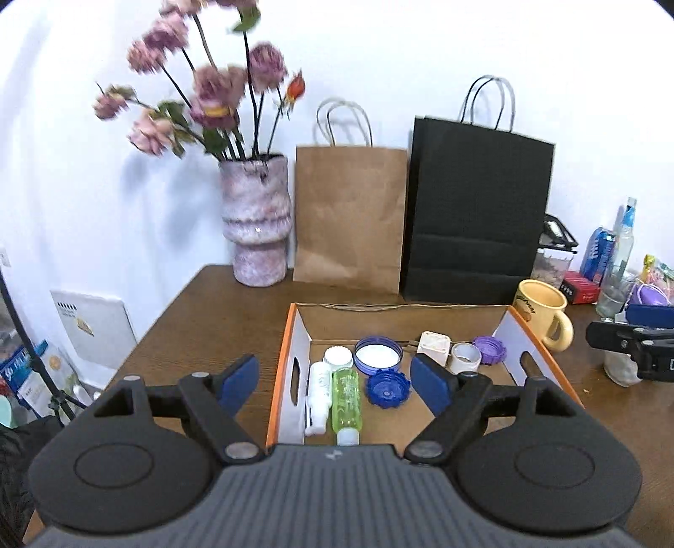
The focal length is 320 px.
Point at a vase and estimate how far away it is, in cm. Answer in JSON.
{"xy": [256, 210], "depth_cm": 51.1}
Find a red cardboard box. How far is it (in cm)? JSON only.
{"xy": [576, 288], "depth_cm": 54.8}
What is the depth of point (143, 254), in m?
0.717
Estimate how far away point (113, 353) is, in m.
0.909
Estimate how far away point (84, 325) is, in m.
0.866
